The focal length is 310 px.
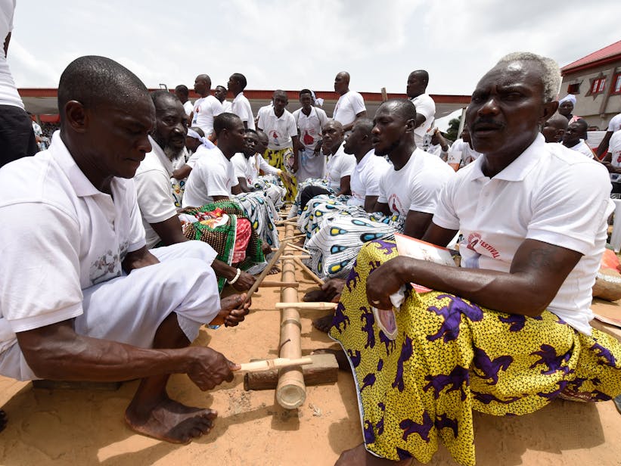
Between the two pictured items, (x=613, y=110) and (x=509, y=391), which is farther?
(x=613, y=110)

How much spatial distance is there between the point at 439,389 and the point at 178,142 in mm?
2809

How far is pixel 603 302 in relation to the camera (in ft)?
10.5

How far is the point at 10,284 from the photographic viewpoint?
1.00 m

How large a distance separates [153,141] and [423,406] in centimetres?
248

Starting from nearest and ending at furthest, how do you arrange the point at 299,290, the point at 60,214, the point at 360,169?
the point at 60,214
the point at 299,290
the point at 360,169

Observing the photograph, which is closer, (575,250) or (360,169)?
(575,250)

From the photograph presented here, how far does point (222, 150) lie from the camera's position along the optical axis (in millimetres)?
3845

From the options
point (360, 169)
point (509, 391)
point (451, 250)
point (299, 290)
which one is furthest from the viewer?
point (360, 169)

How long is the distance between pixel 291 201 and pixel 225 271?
5363 millimetres

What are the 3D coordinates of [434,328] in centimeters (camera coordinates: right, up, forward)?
(50, -38, 125)

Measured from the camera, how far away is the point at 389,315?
153 centimetres

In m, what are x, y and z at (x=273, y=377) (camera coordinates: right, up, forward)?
(-0.22, -0.86, 1.82)

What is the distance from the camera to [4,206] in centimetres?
103

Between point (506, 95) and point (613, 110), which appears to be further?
point (613, 110)

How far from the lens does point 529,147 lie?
1556mm

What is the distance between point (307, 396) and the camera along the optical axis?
1.84 m

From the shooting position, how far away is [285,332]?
2099 millimetres

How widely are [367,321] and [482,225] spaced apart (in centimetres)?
83

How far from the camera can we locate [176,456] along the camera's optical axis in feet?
4.81

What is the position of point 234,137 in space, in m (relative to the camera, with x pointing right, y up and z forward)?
(-0.94, 1.18, 3.74)

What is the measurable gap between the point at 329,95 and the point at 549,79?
1208 cm

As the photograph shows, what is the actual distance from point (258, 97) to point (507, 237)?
12.6m
